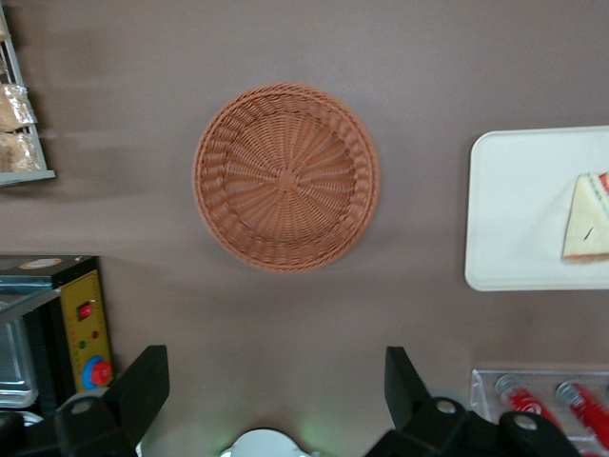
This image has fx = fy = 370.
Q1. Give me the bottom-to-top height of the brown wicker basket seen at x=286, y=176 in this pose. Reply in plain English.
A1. Its top is 5.8 cm up.

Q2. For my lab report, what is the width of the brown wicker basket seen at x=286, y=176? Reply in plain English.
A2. Just about 28.9 cm.

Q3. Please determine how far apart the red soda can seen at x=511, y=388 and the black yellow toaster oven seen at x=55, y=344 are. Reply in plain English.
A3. The distance is about 77.2 cm.

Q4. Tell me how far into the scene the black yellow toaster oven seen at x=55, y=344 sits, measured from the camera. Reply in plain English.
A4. 58.7 cm or so.

